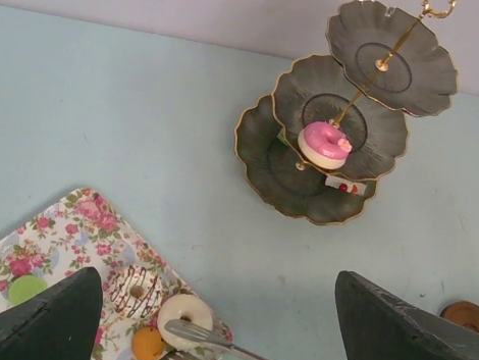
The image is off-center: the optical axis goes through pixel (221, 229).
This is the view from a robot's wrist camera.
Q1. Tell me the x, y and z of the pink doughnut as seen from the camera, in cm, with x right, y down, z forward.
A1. (13.1, -10.8, 55.4)

